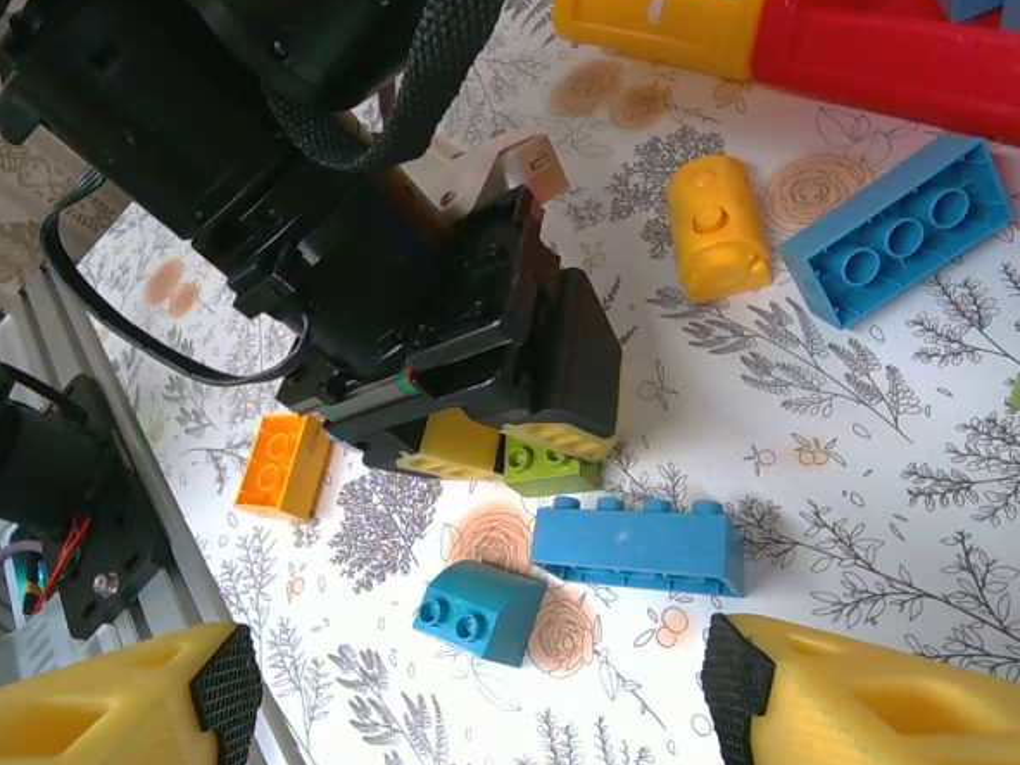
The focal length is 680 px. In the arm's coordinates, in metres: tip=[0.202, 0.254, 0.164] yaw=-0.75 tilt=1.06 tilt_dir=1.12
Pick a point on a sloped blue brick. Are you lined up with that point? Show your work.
Sloped blue brick: at (475, 610)
Where the gripper would land if lowered vertically: (710, 729)
Offset right in the picture: about -0.066 m
Offset up in the picture: about 0.040 m
Picture right, in the arm's axes = (cos(yaw), sin(yaw)) = (cos(-0.75), sin(-0.75)) = (0.732, -0.682)
Picture up, in the arm's axes = (-sin(yaw), cos(yaw)) = (0.682, 0.732)
Move = offset right * picture right + offset up * picture up = -0.066 * (0.732, -0.682) + 0.040 * (0.682, 0.732) = (-0.021, 0.074) m
Target = tip + move = (0.202, 0.254) + (-0.021, 0.074) = (0.181, 0.328) m
Distance to move = sqrt((-0.021)^2 + 0.074^2) = 0.077 m
Lined up (within 0.02 m)? 0.077 >= 0.02, so no
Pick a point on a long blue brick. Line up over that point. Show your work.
Long blue brick: at (637, 548)
Where the gripper would land if lowered vertically: (710, 729)
Offset right in the picture: about -0.007 m
Offset up in the picture: about 0.050 m
Picture right, in the arm's axes = (cos(yaw), sin(yaw)) = (cos(-0.75), sin(-0.75)) = (0.732, -0.682)
Picture up, in the arm's axes = (-sin(yaw), cos(yaw)) = (0.682, 0.732)
Move = offset right * picture right + offset up * picture up = -0.007 * (0.732, -0.682) + 0.050 * (0.682, 0.732) = (0.029, 0.041) m
Target = tip + move = (0.202, 0.254) + (0.029, 0.041) = (0.231, 0.295) m
Distance to move = sqrt(0.029^2 + 0.041^2) = 0.050 m
Lined up before moving (within 0.02 m)? 0.050 >= 0.02, so no
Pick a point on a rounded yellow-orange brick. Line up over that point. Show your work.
Rounded yellow-orange brick: at (718, 227)
Where the gripper would land if lowered vertically: (710, 729)
Offset right in the picture: about 0.043 m
Offset up in the picture: about 0.163 m
Picture right, in the arm's axes = (cos(yaw), sin(yaw)) = (cos(-0.75), sin(-0.75)) = (0.732, -0.682)
Picture up, in the arm's axes = (-sin(yaw), cos(yaw)) = (0.682, 0.732)
Move = offset right * picture right + offset up * picture up = 0.043 * (0.732, -0.682) + 0.163 * (0.682, 0.732) = (0.143, 0.090) m
Target = tip + move = (0.202, 0.254) + (0.143, 0.090) = (0.345, 0.344) m
Distance to move = sqrt(0.143^2 + 0.090^2) = 0.169 m
Lined up before moving (within 0.02 m)? 0.169 >= 0.02, so no
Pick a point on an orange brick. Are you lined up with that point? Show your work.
Orange brick: at (282, 461)
Where the gripper would land if lowered vertically: (710, 729)
Offset right in the picture: about -0.173 m
Offset up in the picture: about 0.126 m
Picture right, in the arm's axes = (cos(yaw), sin(yaw)) = (cos(-0.75), sin(-0.75)) = (0.732, -0.682)
Picture up, in the arm's axes = (-sin(yaw), cos(yaw)) = (0.682, 0.732)
Move = offset right * picture right + offset up * picture up = -0.173 * (0.732, -0.682) + 0.126 * (0.682, 0.732) = (-0.041, 0.210) m
Target = tip + move = (0.202, 0.254) + (-0.041, 0.210) = (0.161, 0.464) m
Distance to move = sqrt((-0.041)^2 + 0.210^2) = 0.214 m
Lined up (within 0.02 m)? 0.214 >= 0.02, so no
